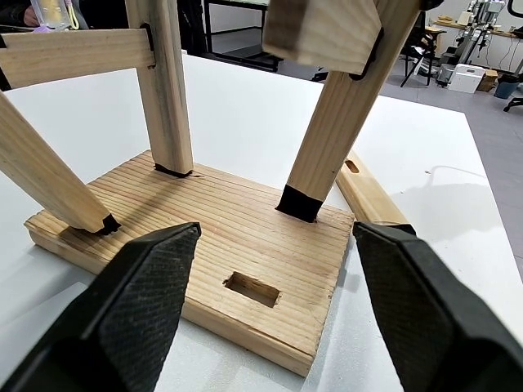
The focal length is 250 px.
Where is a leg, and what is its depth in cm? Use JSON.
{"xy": [29, 162], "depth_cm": 12.9}
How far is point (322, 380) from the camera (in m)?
0.153
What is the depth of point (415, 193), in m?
0.312
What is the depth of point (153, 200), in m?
0.216
